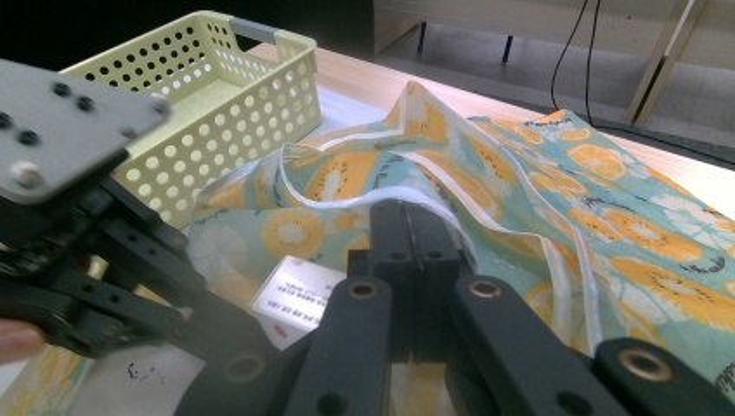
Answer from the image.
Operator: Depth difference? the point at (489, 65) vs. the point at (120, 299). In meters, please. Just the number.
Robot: 1.581
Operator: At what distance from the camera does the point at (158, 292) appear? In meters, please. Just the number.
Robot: 0.173
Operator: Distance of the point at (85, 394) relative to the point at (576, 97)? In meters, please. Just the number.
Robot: 1.679
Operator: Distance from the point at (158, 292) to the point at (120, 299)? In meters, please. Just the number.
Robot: 0.025
